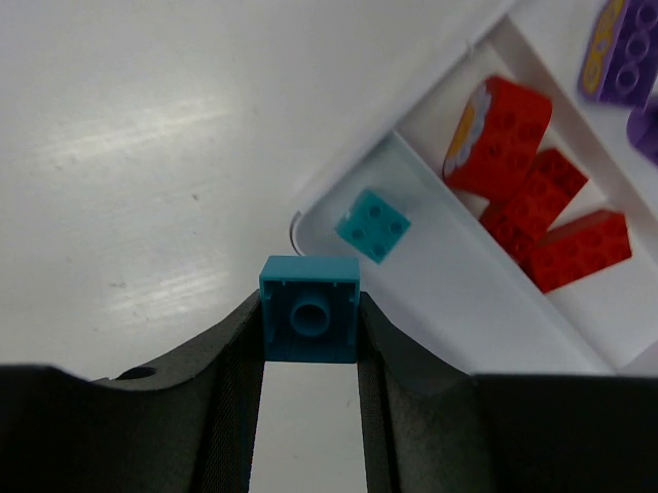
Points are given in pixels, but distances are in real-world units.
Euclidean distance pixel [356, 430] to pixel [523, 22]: 28.4 centimetres
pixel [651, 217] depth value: 24.8 centimetres
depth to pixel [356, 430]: 29.3 centimetres
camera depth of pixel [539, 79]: 22.0 centimetres
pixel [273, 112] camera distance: 23.0 centimetres
